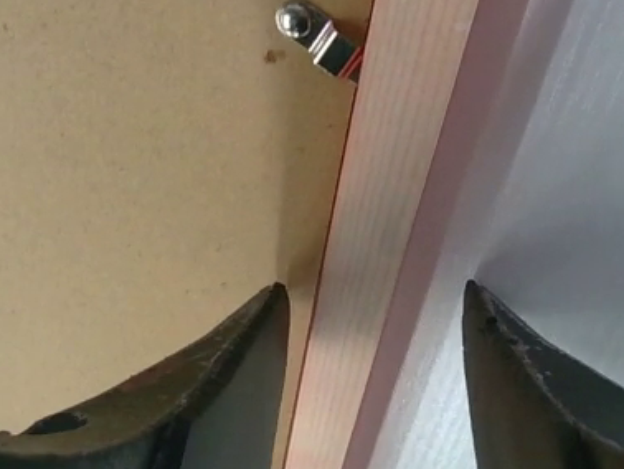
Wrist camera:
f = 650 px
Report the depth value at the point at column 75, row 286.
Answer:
17.3 centimetres
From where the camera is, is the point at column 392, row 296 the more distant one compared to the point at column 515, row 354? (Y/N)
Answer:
Y
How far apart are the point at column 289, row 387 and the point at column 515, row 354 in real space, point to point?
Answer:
8.7 centimetres
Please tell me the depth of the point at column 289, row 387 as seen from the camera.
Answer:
17.7 centimetres
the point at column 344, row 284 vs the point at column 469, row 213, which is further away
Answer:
the point at column 344, row 284
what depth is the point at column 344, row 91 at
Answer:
13.0 centimetres
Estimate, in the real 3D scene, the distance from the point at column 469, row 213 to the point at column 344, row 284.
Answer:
3.7 centimetres
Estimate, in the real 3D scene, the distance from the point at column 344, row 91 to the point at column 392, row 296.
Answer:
5.0 centimetres
